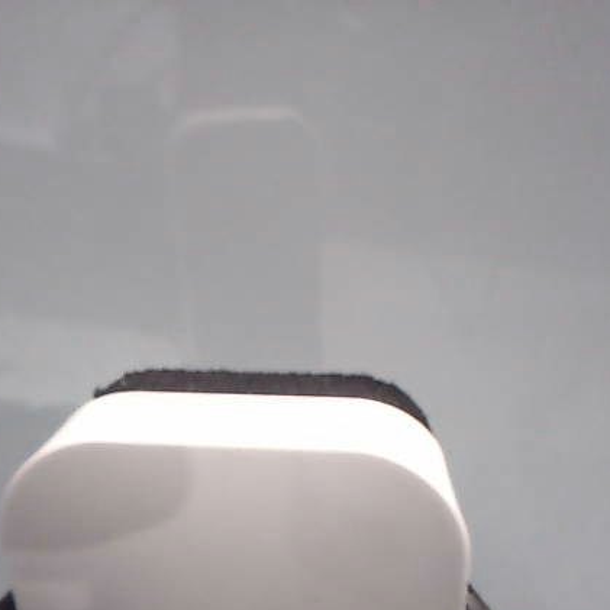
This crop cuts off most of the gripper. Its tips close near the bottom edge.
Question: how far is the whiteboard eraser near 238,551 away from the gripper tips
Answer: 15 mm

